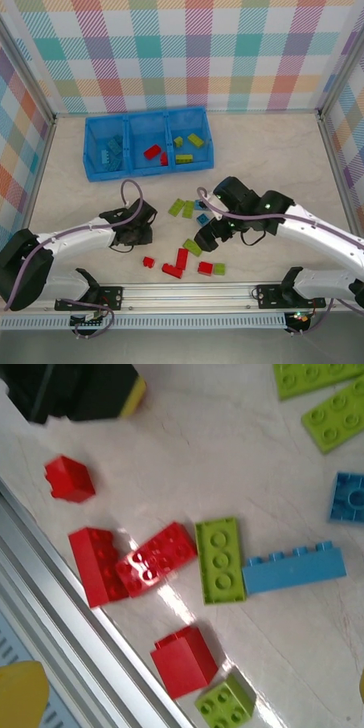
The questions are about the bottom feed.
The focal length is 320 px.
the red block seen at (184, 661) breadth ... 0.042 metres
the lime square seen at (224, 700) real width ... 0.036 metres
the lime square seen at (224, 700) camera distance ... 0.227 metres
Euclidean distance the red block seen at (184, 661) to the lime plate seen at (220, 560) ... 0.078 metres
